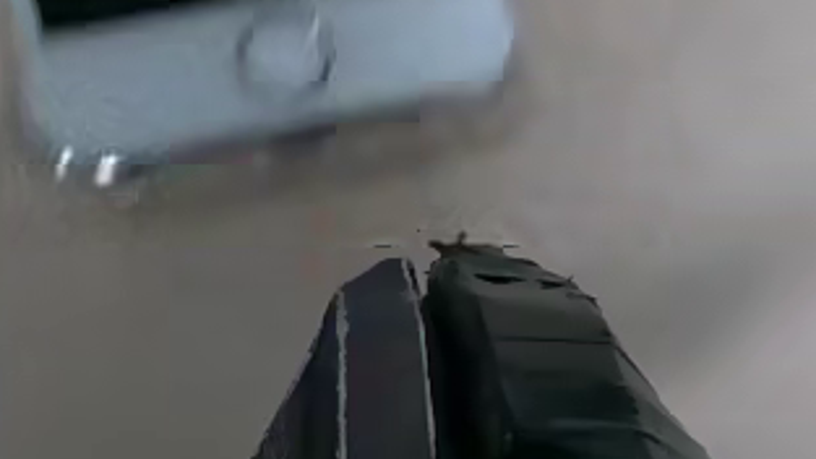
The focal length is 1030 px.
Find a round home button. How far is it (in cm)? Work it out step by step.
Pixel: (288, 50)
Opposite edges: (241, 52), (332, 52)
Apparent size = 332 − 241 = 91 px
Real size ≈ 1.1 cm
Distance from the camera = focal length × real size / apparent size = 1030 × 1.1 / 91 = 12.5 cm
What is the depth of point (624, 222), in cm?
12.9
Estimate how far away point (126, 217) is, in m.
0.118
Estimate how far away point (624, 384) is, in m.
0.070
